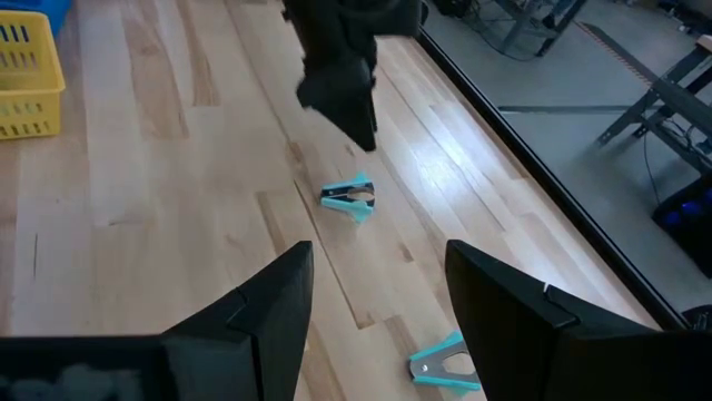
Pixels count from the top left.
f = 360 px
Query: Give me the depth of the yellow basket at (30, 68). Give it in centimeters. Number only.
Result: 34.6
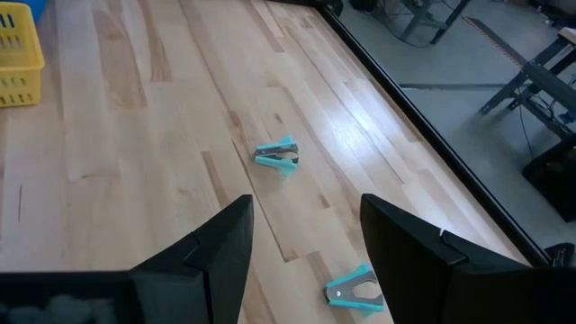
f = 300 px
Query: Give me the depth of the yellow basket at (21, 50). Give it in centimeters. Number only.
Result: 34.2
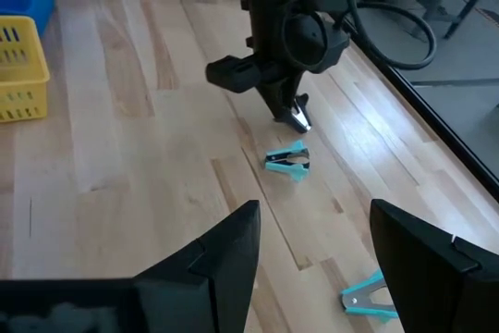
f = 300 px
Query: Give me the depth of the yellow basket at (23, 65). Give it in centimeters. Number only.
Result: 34.9
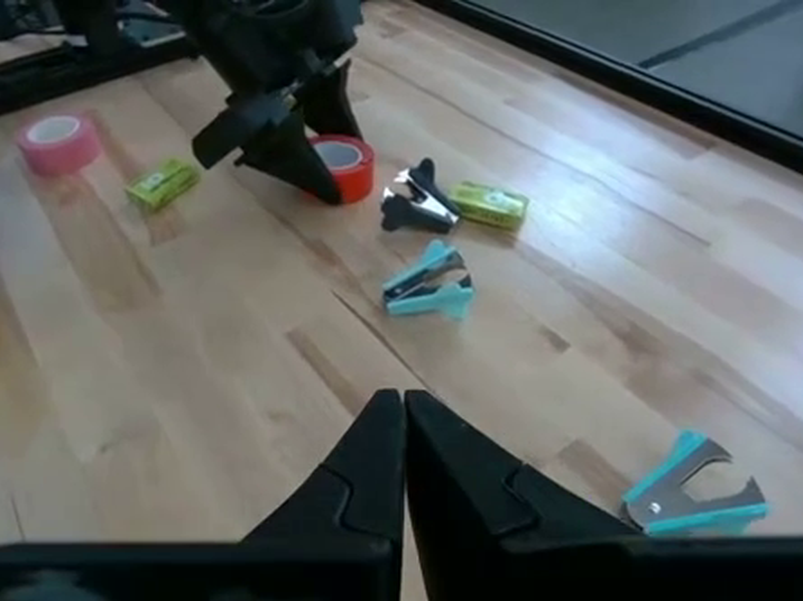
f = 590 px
Query: Give me the depth of the red tape roll at (347, 154). Give it in centimeters. Number only.
Result: 45.9
